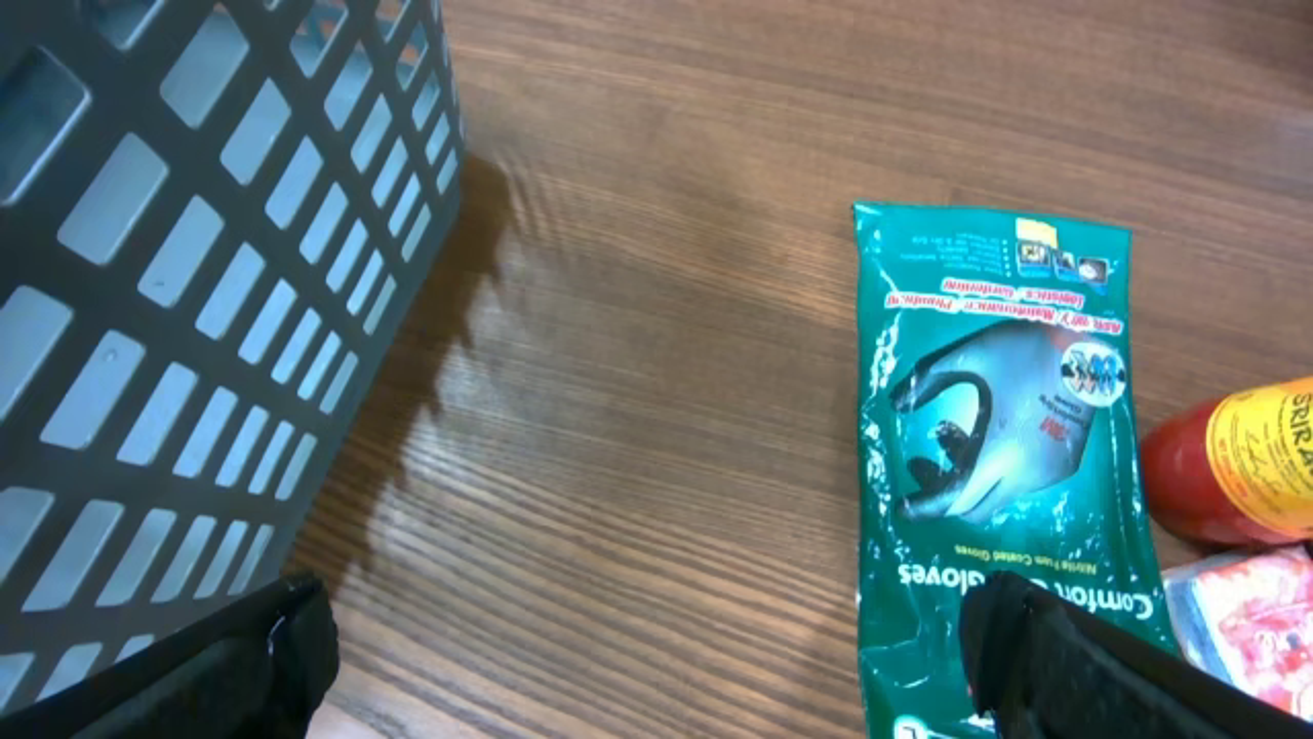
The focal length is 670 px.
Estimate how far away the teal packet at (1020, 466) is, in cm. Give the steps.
True size ≈ 12.3 cm
Opposite edges: (862, 471), (1135, 463)
Size in the image = √((1135 - 862)² + (471 - 463)²) = 273 px
Distance from the camera = focal length · true size / size in the image = 670 · 12.3 / 273 = 30.2 cm
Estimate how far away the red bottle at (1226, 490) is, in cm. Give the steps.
True size ≈ 6.2 cm
Opposite edges: (1226, 397), (1226, 542)
Size in the image = 542 - 397 = 145 px
Distance from the camera = focal length · true size / size in the image = 670 · 6.2 / 145 = 28.6 cm
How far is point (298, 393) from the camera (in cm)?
23.4
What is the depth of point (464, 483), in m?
0.306
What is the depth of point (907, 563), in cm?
28.2
